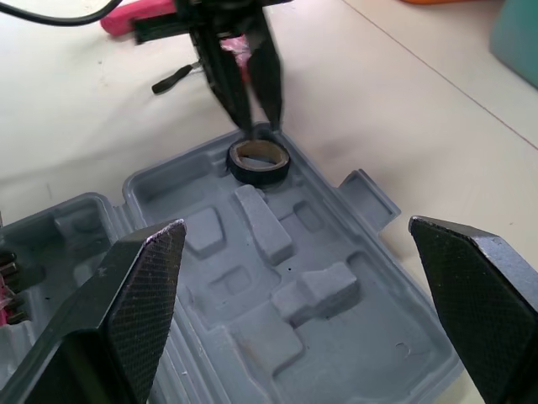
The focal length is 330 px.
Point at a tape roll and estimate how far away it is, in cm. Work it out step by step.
Position in the image: (258, 172)
Edge pixels: (226, 162), (289, 162)
Size in the image = 289 - 226 = 63 px
Actual size ~ 4.5 cm
Depth = focal length * actual size / size in the image = 330 * 4.5 / 63 = 23.6 cm
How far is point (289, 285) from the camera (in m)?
0.19
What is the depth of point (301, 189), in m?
0.23
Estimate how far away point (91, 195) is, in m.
0.20
